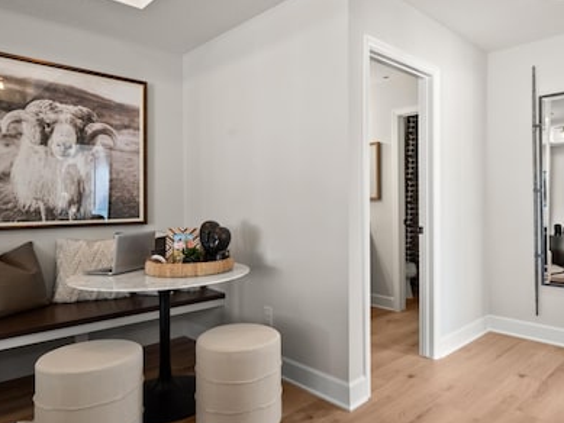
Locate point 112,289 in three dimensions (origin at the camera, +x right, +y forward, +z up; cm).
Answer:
(-78, 212, -36)

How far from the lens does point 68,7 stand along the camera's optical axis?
300 cm

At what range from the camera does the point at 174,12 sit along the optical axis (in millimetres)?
3013

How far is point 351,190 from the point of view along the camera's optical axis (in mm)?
2440

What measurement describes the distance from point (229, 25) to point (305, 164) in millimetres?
1287

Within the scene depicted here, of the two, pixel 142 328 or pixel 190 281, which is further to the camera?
pixel 142 328

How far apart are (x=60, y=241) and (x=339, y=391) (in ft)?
7.11

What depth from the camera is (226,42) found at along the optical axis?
3355 mm

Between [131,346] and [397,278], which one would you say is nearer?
[131,346]

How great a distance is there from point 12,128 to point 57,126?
271 mm

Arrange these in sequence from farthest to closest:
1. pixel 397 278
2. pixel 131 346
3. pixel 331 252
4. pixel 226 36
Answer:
1. pixel 397 278
2. pixel 226 36
3. pixel 331 252
4. pixel 131 346

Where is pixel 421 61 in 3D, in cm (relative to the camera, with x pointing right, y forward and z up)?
(96, 297, 103)

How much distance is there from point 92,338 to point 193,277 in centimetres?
126

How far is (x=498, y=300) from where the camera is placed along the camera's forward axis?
12.2 feet

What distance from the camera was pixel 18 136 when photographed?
3.08m

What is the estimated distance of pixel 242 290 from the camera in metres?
3.25

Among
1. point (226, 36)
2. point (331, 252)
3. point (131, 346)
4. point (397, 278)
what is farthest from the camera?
point (397, 278)

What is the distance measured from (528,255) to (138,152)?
3287mm

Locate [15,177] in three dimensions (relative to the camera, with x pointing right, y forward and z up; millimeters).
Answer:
(-1769, 3078, 227)

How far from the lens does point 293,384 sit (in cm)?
277

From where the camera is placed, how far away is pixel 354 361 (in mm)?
2466

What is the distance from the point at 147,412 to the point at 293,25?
2390mm

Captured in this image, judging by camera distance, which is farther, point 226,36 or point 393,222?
point 393,222
